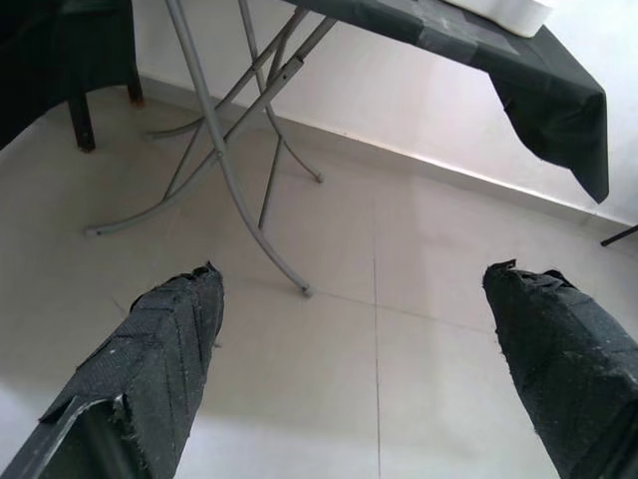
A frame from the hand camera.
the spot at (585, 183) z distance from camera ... 49 cm.
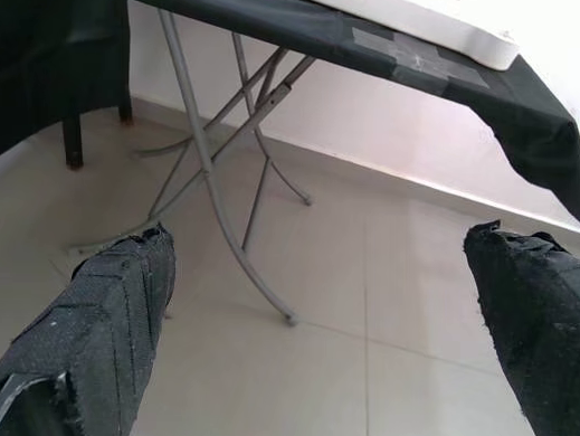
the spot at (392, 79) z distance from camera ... 47 cm.
